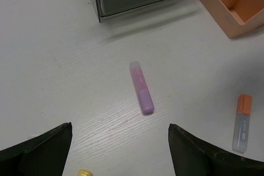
What is the remaining forward travel for the fingers to reach the purple highlighter at pixel x=142, y=86?

Roughly 179 mm.

Lateral shift needed to align the end effector with the purple highlighter at pixel x=142, y=86?

Just about 38 mm to the right.

